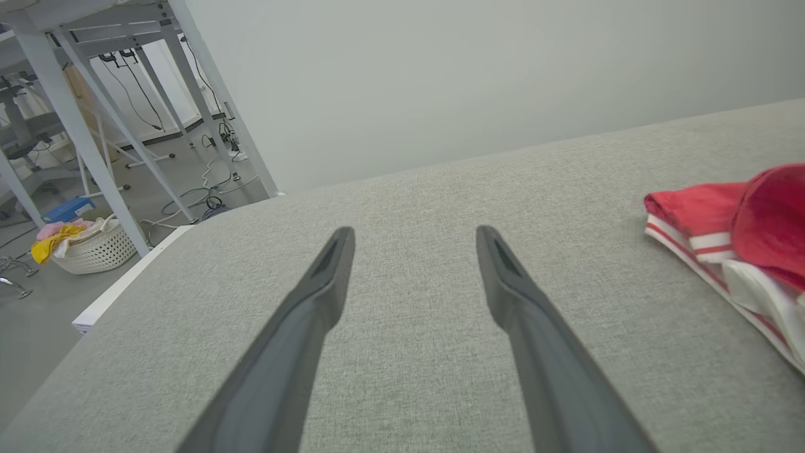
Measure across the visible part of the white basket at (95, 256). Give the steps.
Physical span ≈ 15.8 cm
Edges: (80, 232), (104, 271)
Span in the image = √((104 - 80)² + (271 - 232)²) = 46 px
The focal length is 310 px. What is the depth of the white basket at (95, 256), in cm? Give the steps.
Depth = focal length · physical span / span in the image = 310 · 15.8 / 46 = 106.5 cm
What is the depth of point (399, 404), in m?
0.169
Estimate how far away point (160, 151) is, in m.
2.264
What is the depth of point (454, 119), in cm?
60.7
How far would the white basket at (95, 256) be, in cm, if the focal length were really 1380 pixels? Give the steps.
Depth = focal length · physical span / span in the image = 1380 · 15.8 / 46 = 474.0 cm
